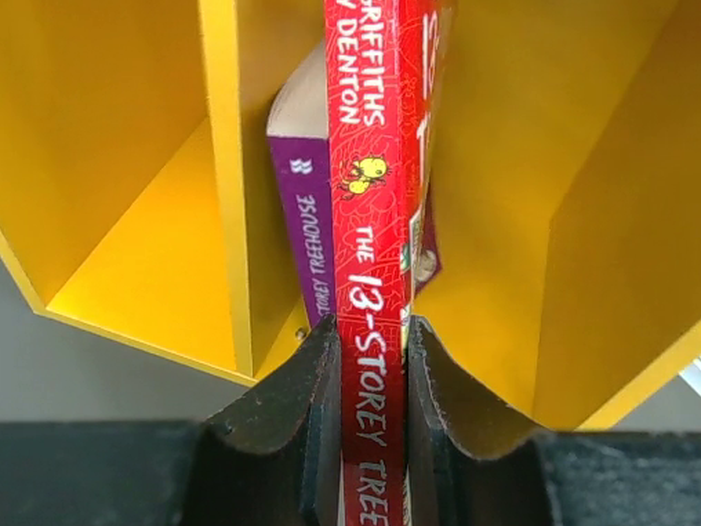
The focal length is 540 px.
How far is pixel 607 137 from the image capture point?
0.375 meters

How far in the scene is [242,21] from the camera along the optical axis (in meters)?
0.164

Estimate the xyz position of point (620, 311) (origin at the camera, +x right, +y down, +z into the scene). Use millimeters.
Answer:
(134, 24, 262)

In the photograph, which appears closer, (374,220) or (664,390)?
(374,220)

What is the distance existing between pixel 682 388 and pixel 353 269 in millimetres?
372

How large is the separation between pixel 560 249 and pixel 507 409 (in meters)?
0.353

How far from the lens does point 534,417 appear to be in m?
0.341

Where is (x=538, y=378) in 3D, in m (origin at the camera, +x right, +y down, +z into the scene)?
(0.128, 0.079, 0.360)

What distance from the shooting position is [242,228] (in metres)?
0.234

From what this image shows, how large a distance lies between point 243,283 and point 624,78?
291 millimetres

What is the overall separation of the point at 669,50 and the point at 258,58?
25.2 centimetres

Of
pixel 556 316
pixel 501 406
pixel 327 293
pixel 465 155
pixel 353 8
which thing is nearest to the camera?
pixel 501 406

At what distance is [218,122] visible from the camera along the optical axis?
193 millimetres

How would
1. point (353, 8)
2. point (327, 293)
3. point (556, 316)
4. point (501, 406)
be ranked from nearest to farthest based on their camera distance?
1. point (501, 406)
2. point (353, 8)
3. point (327, 293)
4. point (556, 316)

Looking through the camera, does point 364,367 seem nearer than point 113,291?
Yes

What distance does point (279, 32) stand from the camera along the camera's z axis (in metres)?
0.191

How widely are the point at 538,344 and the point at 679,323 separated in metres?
0.186

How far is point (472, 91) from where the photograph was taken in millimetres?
405

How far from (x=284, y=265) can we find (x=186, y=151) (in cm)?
20.3

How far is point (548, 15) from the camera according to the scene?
347 millimetres

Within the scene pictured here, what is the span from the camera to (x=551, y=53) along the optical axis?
1.195ft

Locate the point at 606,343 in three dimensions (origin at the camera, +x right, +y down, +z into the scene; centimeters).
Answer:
(13.0, 4.1, 26.8)

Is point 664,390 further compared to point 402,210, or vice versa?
point 664,390
